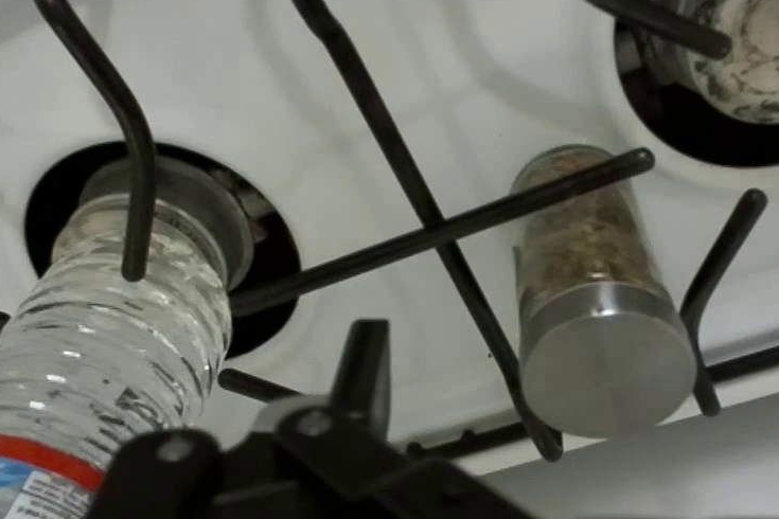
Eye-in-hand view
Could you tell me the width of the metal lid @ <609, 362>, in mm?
42
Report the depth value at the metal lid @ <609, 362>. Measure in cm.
19.5
